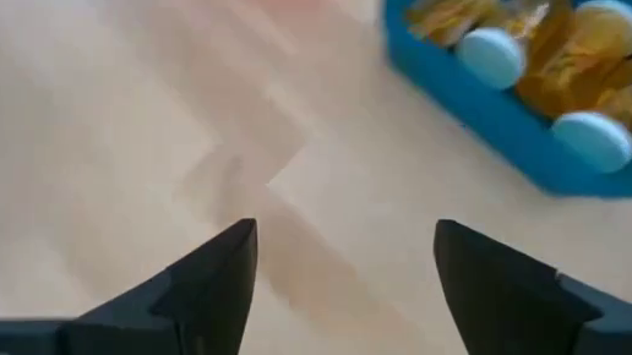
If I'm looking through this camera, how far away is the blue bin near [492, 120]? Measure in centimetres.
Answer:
Somewhere near 23.9cm.
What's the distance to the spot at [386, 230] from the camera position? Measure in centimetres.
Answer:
That's 26.6cm.
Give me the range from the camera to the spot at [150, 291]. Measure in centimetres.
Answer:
6.6cm or so.
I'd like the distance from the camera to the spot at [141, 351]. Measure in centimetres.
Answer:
Somewhere near 4.9cm.
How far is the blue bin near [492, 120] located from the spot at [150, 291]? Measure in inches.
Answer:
About 8.9in.
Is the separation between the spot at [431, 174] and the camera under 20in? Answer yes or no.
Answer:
Yes.
